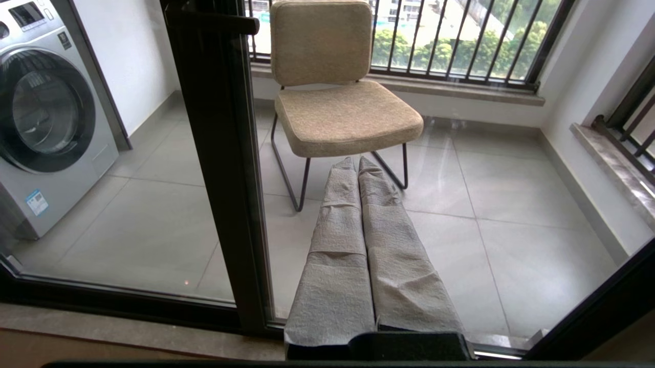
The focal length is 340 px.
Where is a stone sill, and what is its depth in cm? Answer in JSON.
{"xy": [628, 180], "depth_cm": 147.1}
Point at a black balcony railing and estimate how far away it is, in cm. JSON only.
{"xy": [483, 40], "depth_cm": 199.0}
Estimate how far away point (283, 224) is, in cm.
158.7
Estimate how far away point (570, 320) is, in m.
0.825
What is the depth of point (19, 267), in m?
1.244
